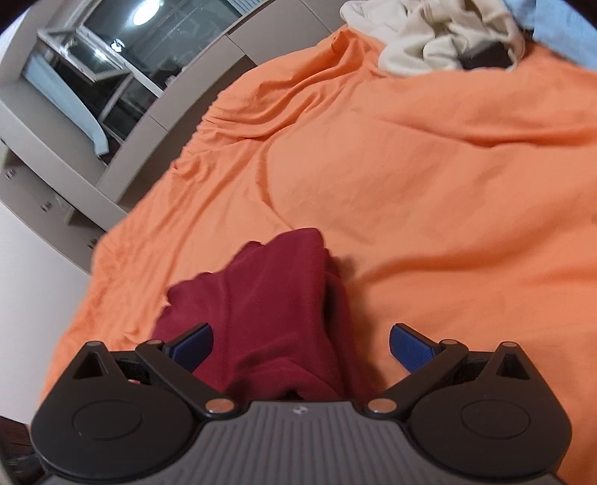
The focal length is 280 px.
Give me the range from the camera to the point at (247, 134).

It's about 0.658 m away.

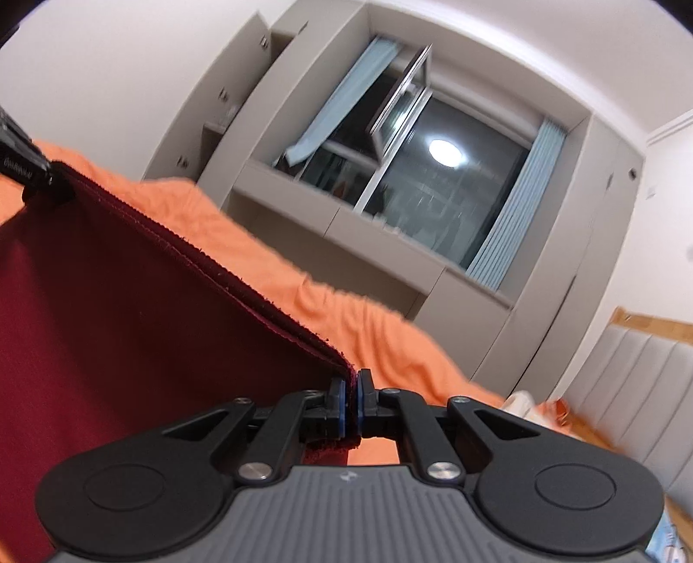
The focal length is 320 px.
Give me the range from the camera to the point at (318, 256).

It's about 1.934 m away.

